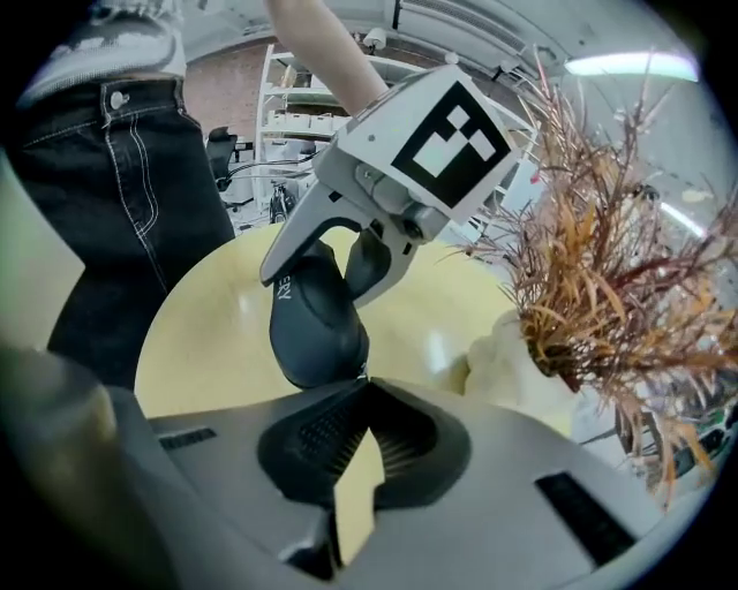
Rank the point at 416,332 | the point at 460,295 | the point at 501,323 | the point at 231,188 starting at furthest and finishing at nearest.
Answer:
the point at 231,188 → the point at 460,295 → the point at 416,332 → the point at 501,323

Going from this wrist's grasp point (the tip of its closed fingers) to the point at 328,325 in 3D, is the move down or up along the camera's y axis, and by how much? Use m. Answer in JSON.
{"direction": "up", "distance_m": 0.028}

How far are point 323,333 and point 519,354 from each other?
0.146 metres

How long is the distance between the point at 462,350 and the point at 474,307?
101 mm

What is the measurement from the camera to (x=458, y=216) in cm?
11.5

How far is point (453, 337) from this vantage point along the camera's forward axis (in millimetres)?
202

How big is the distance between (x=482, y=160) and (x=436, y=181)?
4.1 centimetres

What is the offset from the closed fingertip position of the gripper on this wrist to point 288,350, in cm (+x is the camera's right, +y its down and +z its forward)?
(-5.3, -0.9, 1.2)

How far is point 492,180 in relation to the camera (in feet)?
0.325

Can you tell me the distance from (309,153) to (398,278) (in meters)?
2.112

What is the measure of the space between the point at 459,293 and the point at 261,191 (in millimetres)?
2577

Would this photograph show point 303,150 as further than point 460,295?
Yes

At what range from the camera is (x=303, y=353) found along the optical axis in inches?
4.68

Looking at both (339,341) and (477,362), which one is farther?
(477,362)

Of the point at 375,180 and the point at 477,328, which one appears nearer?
the point at 375,180

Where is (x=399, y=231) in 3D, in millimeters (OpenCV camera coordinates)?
(26, -52, 141)

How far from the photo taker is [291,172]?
166.4 cm

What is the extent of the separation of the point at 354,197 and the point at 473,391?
193 mm

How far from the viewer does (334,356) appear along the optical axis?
0.120 metres

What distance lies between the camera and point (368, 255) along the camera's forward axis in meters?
0.179

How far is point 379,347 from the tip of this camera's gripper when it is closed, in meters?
0.069

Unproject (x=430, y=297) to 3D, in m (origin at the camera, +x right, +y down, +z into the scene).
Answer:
(0.091, 0.009, 0.249)

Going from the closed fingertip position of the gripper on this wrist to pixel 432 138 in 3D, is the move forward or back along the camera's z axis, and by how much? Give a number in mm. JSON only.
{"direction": "back", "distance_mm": 20}

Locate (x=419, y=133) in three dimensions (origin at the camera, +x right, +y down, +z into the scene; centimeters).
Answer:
(3.2, -10.2, 8.6)

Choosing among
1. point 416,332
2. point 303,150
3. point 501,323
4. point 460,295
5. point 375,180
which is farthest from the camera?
point 303,150

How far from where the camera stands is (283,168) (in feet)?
5.350

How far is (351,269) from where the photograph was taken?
191mm
